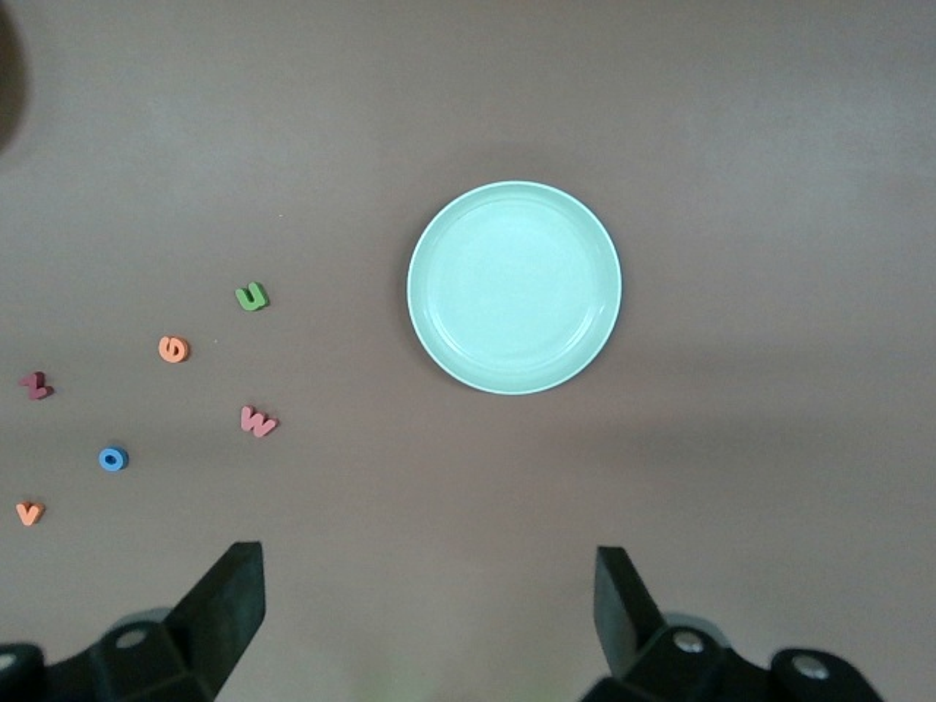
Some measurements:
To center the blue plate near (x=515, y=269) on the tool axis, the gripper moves 56 millimeters right and 95 millimeters up.
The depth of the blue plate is 541 millimeters.
